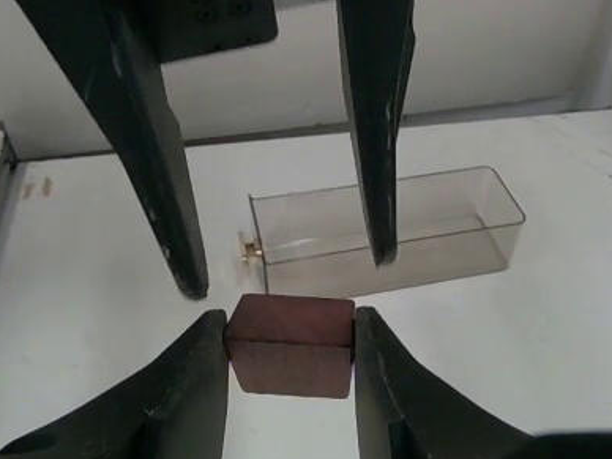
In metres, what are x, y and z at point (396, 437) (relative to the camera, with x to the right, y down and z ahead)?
(0.011, 0.025, 0.075)

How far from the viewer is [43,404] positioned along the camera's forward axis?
0.465 m

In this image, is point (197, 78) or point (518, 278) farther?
point (197, 78)

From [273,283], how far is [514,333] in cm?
20.1

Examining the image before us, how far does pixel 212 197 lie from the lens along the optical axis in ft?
2.067

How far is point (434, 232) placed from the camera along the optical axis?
1.935ft

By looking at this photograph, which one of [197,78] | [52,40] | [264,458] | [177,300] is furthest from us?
[197,78]

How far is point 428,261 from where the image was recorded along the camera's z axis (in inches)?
21.27

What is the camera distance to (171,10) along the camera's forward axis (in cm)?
17.3

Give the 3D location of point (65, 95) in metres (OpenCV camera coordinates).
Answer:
(-0.278, -0.155, 0.726)

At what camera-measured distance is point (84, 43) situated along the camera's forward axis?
137 mm

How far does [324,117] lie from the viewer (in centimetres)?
80.4

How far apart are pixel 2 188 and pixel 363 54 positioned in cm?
61.1

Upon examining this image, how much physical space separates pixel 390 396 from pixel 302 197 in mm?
450

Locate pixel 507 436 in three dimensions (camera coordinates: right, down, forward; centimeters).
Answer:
(2.4, 2.5, 7.3)

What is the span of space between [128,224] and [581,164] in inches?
18.66

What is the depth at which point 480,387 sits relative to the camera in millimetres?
469

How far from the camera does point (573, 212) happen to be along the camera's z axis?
0.607 metres

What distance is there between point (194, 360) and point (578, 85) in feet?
2.797

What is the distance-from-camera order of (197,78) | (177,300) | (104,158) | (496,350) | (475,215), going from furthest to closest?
(197,78) > (104,158) > (475,215) > (177,300) > (496,350)

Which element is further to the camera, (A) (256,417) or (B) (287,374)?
(A) (256,417)

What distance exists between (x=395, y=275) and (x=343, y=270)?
0.053 m

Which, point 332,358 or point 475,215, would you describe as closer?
point 332,358
